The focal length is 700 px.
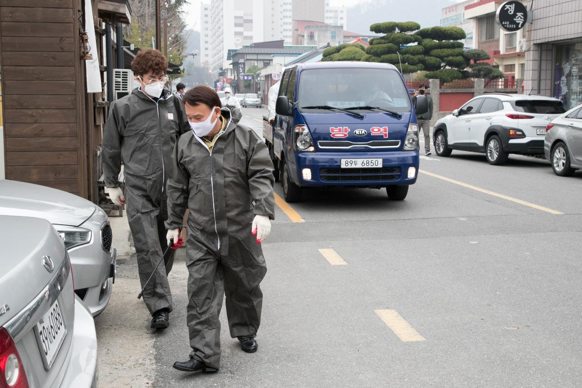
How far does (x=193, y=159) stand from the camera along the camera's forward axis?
4.08 m

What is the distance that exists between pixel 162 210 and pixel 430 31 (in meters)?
37.5

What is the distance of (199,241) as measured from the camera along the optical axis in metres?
4.11

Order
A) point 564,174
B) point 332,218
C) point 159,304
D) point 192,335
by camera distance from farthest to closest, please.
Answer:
point 564,174, point 332,218, point 159,304, point 192,335

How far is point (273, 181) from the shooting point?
420 centimetres

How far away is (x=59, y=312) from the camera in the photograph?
251cm

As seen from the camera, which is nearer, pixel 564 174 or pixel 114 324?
pixel 114 324

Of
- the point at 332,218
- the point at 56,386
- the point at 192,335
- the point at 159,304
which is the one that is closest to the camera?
the point at 56,386

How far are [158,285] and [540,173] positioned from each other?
35.2 feet

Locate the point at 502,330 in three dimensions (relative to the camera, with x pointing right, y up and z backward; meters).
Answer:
(1.42, -0.92, -4.73)

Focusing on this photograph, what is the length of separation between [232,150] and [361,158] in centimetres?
543

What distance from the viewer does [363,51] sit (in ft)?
169

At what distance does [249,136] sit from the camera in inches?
163

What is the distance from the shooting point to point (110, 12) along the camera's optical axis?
39.3ft

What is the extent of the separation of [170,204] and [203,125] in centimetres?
55

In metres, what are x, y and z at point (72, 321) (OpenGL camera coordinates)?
(-0.84, -0.49, -2.70)

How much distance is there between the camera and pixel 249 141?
4.12 metres

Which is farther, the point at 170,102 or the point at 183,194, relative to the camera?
the point at 170,102

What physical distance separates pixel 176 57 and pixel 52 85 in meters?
28.7

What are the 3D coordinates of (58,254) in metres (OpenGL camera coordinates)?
(-0.85, -0.22, -2.57)

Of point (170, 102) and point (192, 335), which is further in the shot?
point (170, 102)

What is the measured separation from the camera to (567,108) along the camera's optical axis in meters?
21.2

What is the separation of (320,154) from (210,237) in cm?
538
